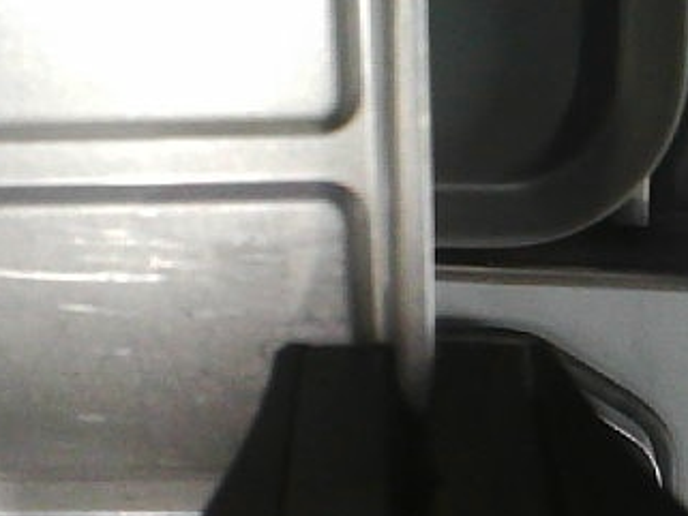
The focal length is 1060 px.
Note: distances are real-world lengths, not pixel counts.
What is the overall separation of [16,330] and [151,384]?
0.054 ft

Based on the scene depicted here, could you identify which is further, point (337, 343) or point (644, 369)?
point (644, 369)

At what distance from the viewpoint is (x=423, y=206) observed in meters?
0.12

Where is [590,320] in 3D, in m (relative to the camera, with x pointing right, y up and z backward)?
(0.229, -0.058, -0.983)

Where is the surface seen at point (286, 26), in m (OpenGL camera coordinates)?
(-0.006, 0.026, -0.115)

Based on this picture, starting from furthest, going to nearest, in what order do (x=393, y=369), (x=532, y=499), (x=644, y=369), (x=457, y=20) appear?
(x=644, y=369) > (x=457, y=20) > (x=393, y=369) > (x=532, y=499)

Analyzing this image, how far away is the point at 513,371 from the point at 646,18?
0.14 metres

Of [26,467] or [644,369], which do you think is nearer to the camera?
[26,467]

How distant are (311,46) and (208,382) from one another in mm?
41

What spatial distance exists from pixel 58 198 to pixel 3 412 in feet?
0.09

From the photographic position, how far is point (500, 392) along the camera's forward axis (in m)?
0.10

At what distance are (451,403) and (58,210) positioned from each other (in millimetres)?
49

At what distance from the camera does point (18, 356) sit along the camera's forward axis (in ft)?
0.41

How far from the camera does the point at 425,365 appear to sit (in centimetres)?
11.1

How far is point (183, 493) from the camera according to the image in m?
0.14

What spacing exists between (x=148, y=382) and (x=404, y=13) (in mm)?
52

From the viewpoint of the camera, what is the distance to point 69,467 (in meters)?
0.13

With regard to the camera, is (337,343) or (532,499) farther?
(337,343)

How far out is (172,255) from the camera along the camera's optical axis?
11.9 centimetres

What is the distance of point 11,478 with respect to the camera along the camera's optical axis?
0.13 meters

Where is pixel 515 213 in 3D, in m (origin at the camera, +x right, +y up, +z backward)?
(0.039, 0.010, -0.236)

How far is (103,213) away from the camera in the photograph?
0.12m

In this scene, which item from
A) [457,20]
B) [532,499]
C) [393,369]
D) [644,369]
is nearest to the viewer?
[532,499]
